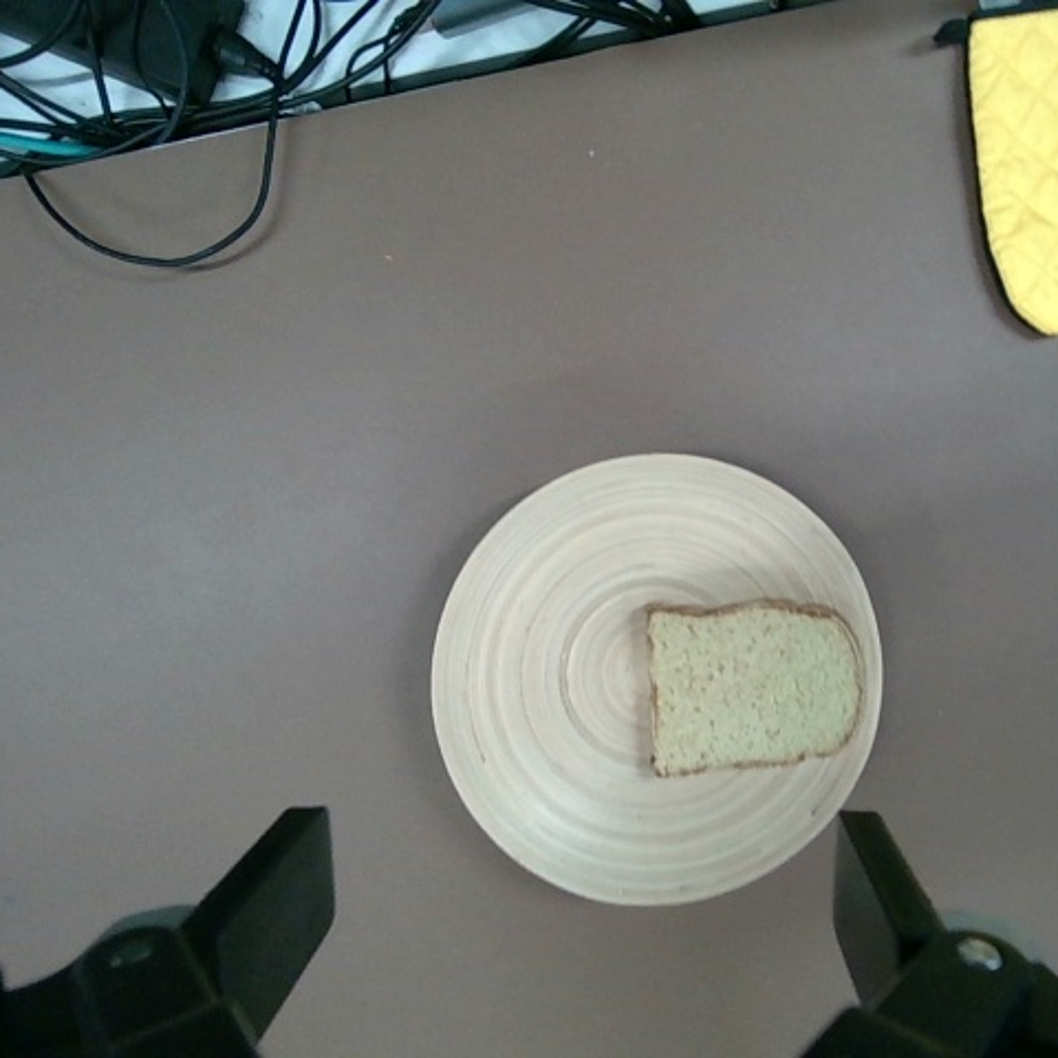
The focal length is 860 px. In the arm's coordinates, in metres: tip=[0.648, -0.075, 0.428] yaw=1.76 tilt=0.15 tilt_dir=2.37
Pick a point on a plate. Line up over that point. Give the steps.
Plate: at (538, 688)
Spot straight below the gripper: (546, 632)
Error right in the picture ≈ -0.006 m
Error up in the picture ≈ -0.038 m
Picture right, in the arm's axes = (cos(yaw), sin(yaw)) = (cos(1.76), sin(1.76)) = (-0.188, 0.982)
Picture up, in the arm's axes = (-sin(yaw), cos(yaw)) = (-0.982, -0.188)
Move = error right × picture right + error up × picture up = -0.006 × (-0.188, 0.982) + (-0.038) × (-0.982, -0.188) = (0.038, 0.001) m
Target = tip + move = (0.648, -0.075) + (0.038, 0.001) = (0.686, -0.074) m
Distance to move = √(0.038² + 0.001²) = 0.038 m
Lined up before the move (within 0.02 m)? 0.038 ≥ 0.02, so no
